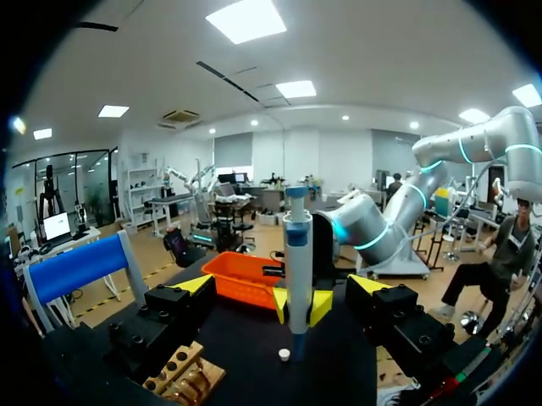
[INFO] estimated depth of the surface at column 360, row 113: 10.9 feet
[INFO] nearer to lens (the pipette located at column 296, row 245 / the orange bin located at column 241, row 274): The pipette
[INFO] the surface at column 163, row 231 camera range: 10.8 feet
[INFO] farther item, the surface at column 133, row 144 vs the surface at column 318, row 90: The surface at column 133, row 144
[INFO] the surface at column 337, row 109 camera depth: 10.7 feet
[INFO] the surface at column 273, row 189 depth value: 13.4 feet
